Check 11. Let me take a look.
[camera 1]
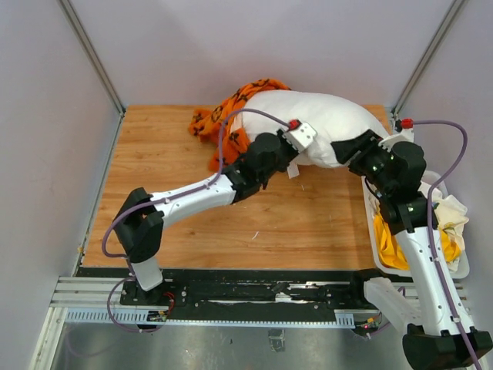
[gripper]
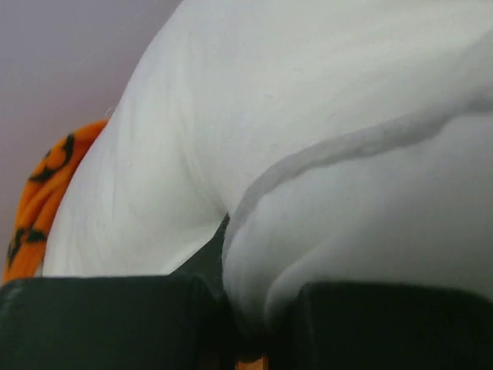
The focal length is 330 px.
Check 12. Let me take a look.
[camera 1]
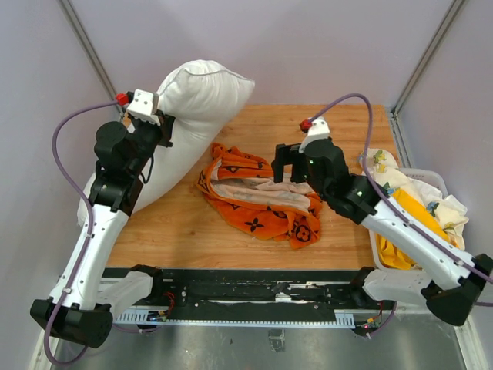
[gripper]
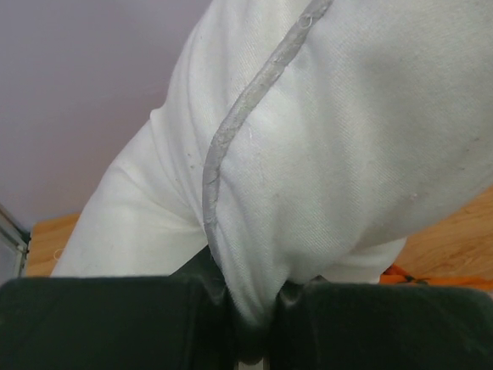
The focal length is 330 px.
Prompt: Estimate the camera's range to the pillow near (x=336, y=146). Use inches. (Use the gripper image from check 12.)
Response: 3.0 in.

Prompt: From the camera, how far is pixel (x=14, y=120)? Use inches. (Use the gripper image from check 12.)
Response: 20.0 in.

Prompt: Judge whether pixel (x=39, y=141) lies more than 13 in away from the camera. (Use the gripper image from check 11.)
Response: Yes.

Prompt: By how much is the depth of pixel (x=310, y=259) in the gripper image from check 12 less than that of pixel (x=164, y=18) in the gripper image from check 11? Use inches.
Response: 15.5 in.

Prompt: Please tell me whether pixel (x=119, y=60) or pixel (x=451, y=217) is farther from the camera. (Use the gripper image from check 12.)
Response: Pixel (x=451, y=217).

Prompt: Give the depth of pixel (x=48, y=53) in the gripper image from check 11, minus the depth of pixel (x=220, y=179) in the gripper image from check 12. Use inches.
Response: 13.2 in.

